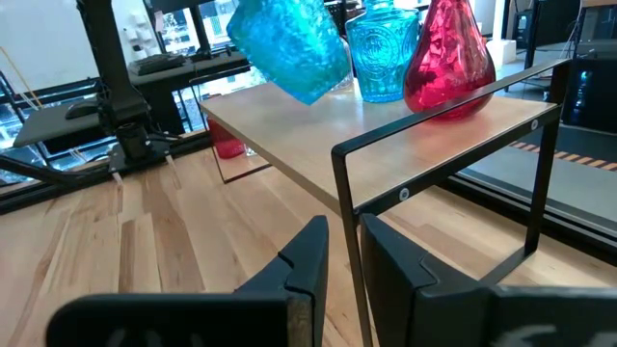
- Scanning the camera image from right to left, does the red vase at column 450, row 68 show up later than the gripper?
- no
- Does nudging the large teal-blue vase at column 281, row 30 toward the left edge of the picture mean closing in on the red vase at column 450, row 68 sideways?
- no
